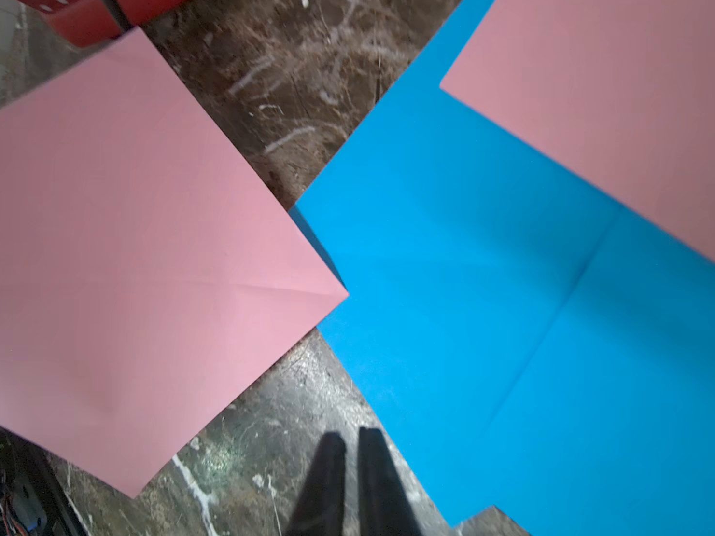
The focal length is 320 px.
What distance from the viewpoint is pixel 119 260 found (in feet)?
0.71

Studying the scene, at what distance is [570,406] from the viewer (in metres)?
0.15

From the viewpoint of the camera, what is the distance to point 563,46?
0.492ft

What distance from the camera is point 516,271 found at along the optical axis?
0.526 feet

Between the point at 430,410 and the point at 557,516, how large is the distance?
0.228 ft

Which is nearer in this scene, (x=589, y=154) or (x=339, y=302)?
(x=589, y=154)

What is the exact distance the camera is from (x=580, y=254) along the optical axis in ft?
0.49

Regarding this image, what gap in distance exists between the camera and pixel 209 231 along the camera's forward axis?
0.22 metres

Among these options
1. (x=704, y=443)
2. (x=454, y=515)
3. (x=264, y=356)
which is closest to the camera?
(x=704, y=443)

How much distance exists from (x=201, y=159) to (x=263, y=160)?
0.153 feet

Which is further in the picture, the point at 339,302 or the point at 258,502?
the point at 258,502

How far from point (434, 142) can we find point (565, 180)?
6.4cm

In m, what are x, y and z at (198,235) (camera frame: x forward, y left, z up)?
(0.222, 0.111, 0.021)

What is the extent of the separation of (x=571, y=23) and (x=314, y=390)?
0.22 m

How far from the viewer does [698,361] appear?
13.7 cm

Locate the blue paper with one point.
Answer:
(491, 275)

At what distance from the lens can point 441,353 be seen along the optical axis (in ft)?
0.57

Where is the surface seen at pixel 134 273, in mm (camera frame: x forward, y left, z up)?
(220, 154, -4)
